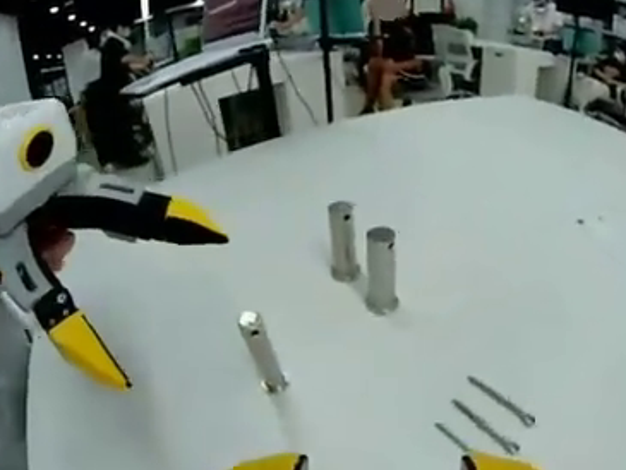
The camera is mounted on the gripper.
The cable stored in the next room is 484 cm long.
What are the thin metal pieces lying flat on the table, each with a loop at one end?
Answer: Cotter pins
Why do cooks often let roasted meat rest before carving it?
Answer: Resting helps the meat hold on to its juices, so less runs out when it is cut.
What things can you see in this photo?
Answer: There are metal pins and thin cotter pins on a white table, robot grippers with yellow tips, and desks, chairs and people in the background.
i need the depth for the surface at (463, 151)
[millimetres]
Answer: about 512 mm
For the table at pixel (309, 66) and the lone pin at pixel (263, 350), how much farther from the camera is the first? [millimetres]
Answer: about 1738 mm
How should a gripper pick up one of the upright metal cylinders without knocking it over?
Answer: Grip its sides gently, then lift straight up.
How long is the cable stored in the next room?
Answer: 484 cm
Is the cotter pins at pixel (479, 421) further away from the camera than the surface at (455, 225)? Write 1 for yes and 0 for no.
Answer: 0
